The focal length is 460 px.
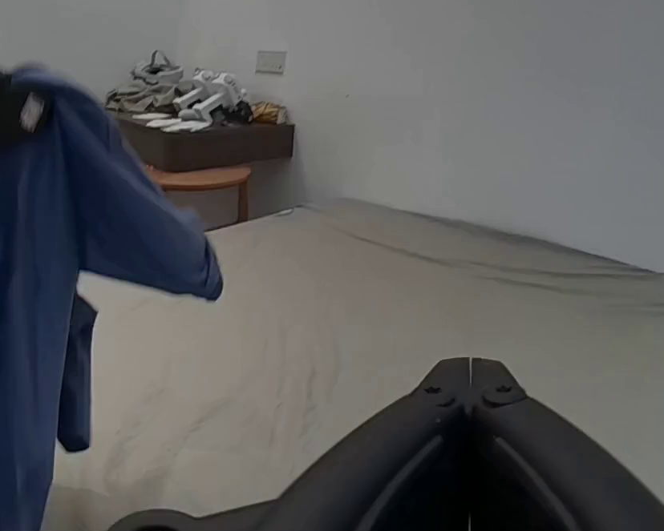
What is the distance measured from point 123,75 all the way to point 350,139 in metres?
1.27

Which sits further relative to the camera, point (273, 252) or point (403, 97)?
point (403, 97)

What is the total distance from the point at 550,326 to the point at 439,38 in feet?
3.32

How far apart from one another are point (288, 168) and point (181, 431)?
145.5 cm

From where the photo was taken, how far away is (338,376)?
29.73 inches

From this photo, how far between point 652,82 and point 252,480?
134.1 cm

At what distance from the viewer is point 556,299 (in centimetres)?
99.5

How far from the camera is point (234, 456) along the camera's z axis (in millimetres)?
584

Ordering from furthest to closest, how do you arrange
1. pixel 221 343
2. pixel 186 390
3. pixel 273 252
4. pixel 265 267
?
pixel 273 252, pixel 265 267, pixel 221 343, pixel 186 390

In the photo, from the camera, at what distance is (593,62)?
107.0 centimetres

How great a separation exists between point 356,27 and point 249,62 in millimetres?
593

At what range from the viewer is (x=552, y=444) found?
7.4 centimetres

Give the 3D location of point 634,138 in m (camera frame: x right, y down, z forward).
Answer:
(0.862, -0.348, 1.063)

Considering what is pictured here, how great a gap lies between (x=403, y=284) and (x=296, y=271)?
10.34 inches

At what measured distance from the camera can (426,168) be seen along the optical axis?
1.52 metres

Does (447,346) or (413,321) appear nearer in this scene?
(447,346)

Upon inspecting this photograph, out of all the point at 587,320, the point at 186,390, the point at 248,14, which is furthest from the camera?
the point at 248,14

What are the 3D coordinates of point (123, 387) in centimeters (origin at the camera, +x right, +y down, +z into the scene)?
(-33.8, 19.9, 68.6)

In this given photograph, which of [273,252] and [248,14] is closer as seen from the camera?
[273,252]

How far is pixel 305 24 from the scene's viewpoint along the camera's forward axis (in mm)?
1669

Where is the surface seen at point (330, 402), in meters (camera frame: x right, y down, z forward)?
(-0.010, 0.210, 0.694)

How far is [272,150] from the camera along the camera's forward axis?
1.78 metres

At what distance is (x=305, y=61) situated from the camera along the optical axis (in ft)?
5.62
